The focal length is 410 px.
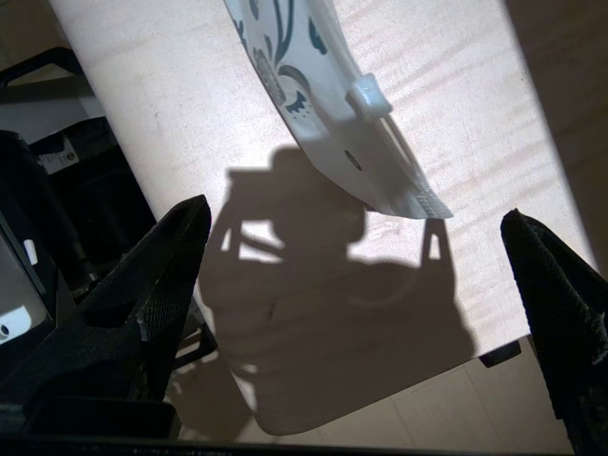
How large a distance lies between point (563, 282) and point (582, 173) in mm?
157

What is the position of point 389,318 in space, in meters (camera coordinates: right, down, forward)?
(0.045, 0.048, 0.213)

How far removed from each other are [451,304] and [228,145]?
5.57 inches

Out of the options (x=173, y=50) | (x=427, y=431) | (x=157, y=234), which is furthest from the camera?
(x=427, y=431)

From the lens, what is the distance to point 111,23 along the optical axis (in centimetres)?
20.0

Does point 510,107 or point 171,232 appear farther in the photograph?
point 510,107

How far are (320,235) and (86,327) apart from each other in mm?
144

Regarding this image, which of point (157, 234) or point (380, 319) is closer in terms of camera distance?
point (157, 234)

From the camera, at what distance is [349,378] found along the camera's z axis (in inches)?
8.54

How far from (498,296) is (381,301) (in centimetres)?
6.3

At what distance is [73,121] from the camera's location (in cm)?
69.2

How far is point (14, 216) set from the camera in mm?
340

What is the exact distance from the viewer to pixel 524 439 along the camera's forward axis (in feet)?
3.263

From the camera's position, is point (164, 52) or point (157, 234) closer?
point (157, 234)

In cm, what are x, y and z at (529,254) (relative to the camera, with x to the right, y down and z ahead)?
(5.7, 0.7, 10.0)

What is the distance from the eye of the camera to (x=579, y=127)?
203 millimetres

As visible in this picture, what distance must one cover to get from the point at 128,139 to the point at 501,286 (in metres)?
0.209

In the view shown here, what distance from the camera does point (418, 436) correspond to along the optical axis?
997mm

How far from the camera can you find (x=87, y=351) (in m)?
0.069

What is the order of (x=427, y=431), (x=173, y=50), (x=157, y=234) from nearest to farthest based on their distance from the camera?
(x=157, y=234) → (x=173, y=50) → (x=427, y=431)

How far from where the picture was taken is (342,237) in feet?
0.686

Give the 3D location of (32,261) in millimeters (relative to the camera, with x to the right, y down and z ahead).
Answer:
(-211, 26, 326)

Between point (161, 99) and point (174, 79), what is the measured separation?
12 millimetres
